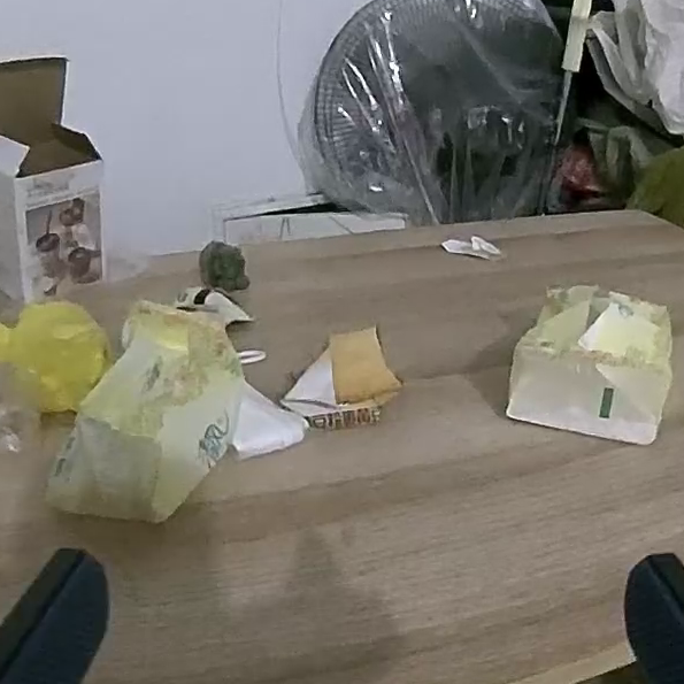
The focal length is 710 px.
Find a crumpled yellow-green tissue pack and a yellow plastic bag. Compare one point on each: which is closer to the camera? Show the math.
Crumpled yellow-green tissue pack: pixel (152, 424), depth ≈ 33.5 cm
Yellow plastic bag: pixel (31, 338), depth ≈ 42.6 cm
Depths: 33.5 < 42.6
Answer: crumpled yellow-green tissue pack
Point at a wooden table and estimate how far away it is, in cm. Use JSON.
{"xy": [466, 510], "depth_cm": 34.7}
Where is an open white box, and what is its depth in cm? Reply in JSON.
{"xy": [43, 217], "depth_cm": 57.1}
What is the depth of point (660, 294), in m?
0.604
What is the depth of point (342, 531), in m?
0.336
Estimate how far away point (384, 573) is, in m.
0.309
